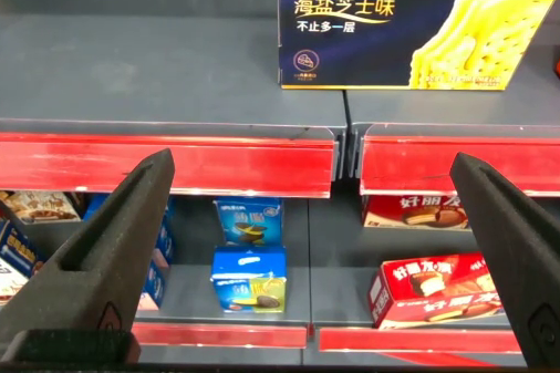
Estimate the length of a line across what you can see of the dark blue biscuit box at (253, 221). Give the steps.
True span ≈ 9.3 cm
Edges: (220, 221), (281, 221)
Apparent span = 281 - 220 = 61 px
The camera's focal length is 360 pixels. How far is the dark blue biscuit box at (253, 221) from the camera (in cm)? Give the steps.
Distance = focal length * true span / apparent span = 360 * 9.3 / 61 = 54.9 cm
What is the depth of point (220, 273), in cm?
45.7
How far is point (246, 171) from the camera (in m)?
0.238
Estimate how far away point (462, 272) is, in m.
0.478
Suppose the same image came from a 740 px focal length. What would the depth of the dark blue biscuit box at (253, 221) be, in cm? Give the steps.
Distance = focal length * true span / apparent span = 740 * 9.3 / 61 = 112.8 cm
